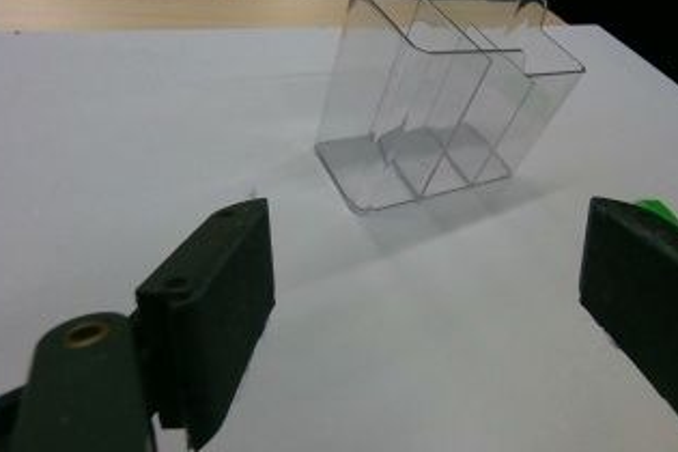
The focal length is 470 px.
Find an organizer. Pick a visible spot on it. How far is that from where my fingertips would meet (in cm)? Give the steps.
Where the fingertips would meet: at (431, 225), depth ≈ 11.4 cm
Organizer: at (453, 80), depth ≈ 20.3 cm
Ahead = object depth - fingertip depth = 20.3 - 11.4 = 8.9 cm
Right of the fingertips ≈ 1.7 cm
Down from the fingertips ≈ -5.7 cm
Distance = √(ahead² + right² + down²) = √(8.9² + 1.7² + (-5.7)²) = 10.7 cm
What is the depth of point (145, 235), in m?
0.205
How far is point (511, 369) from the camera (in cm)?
21.5
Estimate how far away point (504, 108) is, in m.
0.243
